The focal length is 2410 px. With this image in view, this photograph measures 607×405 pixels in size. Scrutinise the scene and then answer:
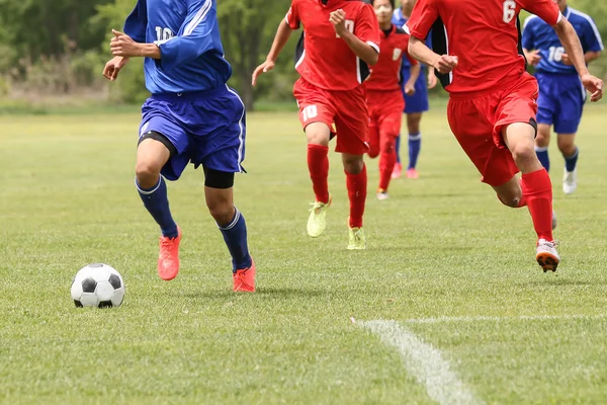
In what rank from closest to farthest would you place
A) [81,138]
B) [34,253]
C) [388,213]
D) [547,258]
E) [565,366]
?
[565,366] < [547,258] < [34,253] < [388,213] < [81,138]

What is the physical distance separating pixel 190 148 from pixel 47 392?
5237 mm

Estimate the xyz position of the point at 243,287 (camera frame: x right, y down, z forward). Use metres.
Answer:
(-0.36, 0.50, 14.22)

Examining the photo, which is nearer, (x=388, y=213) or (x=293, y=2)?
(x=293, y=2)

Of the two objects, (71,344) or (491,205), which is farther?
(491,205)

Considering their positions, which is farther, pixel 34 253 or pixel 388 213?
pixel 388 213

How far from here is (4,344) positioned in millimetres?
10633

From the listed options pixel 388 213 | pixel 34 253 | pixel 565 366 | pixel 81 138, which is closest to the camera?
pixel 565 366

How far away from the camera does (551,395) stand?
8242mm

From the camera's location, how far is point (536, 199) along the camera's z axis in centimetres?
1414

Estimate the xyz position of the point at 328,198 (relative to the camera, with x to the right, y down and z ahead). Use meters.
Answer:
(0.20, -0.03, 19.14)

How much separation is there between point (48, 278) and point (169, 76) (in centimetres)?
238

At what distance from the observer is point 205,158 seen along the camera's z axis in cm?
1378

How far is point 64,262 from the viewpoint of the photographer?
17422 mm

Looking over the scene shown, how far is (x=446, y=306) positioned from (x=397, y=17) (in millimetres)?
20116

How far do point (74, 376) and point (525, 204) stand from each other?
277 inches

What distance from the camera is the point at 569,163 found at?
28375mm

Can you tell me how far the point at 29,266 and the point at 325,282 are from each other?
295cm

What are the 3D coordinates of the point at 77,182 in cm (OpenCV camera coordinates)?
(-333, -29, 3553)

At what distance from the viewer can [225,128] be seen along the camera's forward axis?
45.4 ft

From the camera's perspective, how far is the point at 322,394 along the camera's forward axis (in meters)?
8.46

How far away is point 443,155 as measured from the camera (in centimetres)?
4797

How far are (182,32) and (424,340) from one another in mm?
3772
